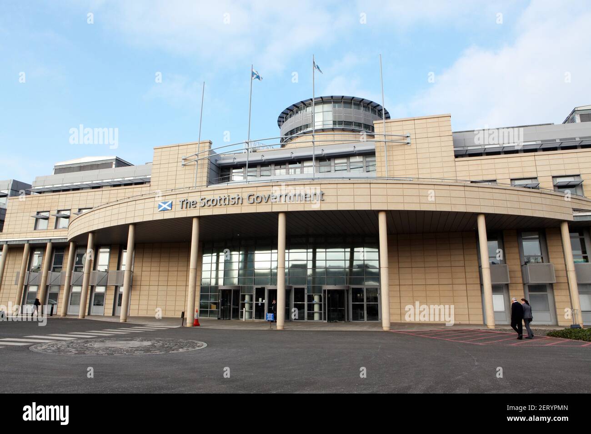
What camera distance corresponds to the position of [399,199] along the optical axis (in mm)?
22953

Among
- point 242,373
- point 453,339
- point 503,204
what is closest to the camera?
point 242,373

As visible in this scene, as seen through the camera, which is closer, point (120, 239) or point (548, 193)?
point (548, 193)

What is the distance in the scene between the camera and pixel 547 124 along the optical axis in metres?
31.7

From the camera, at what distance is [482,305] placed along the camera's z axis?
27.7 meters

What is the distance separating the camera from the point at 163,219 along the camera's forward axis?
86.0ft

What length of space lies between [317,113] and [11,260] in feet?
125

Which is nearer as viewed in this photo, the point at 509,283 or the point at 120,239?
the point at 509,283

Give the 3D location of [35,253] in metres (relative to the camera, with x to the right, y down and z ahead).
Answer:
(-28.66, 4.08, 42.34)

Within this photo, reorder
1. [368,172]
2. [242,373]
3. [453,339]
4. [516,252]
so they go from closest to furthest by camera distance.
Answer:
[242,373]
[453,339]
[516,252]
[368,172]

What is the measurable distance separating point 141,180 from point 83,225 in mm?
8401

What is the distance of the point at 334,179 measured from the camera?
24.1 meters

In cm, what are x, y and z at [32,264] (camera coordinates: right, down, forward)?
(-2869, 519, 4203)

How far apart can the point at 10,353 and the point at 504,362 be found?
14.9 metres

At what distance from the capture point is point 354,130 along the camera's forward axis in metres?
41.8

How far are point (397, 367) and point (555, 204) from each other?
68.7 feet

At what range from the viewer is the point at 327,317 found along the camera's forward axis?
94.5ft

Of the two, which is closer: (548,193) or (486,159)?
(548,193)

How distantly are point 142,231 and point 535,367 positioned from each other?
28.2 m

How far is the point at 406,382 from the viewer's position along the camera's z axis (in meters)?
8.21

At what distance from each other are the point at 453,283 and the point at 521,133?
44.5 ft

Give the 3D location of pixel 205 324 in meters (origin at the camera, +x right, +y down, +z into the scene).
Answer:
(-6.05, 7.23, 25.77)
